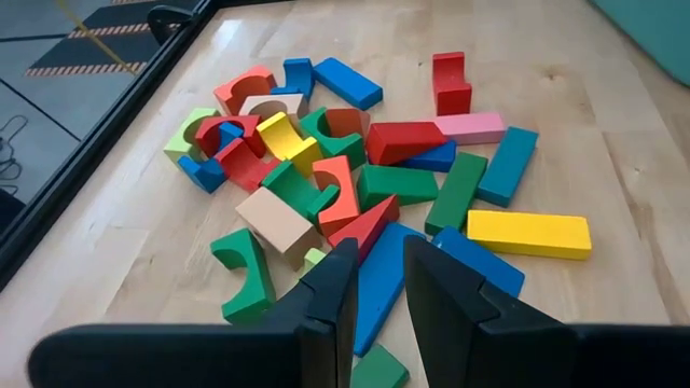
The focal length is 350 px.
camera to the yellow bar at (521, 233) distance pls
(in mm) 231
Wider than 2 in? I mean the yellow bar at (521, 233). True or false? False
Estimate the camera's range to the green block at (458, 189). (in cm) 26.1
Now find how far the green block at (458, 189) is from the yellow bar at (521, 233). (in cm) 5.3
